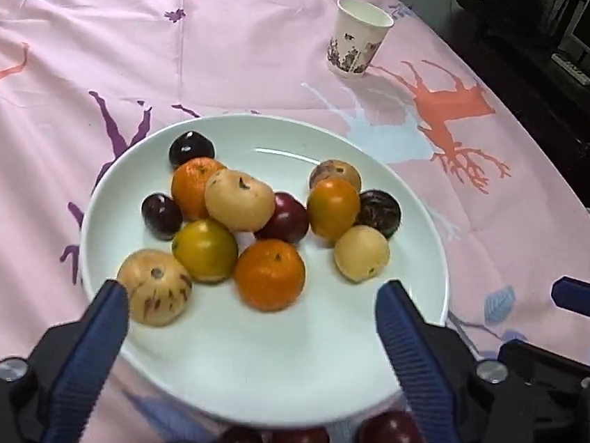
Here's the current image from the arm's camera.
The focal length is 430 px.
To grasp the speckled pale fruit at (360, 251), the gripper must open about 3.8 centimetres.
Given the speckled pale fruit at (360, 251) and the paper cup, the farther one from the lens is the paper cup.
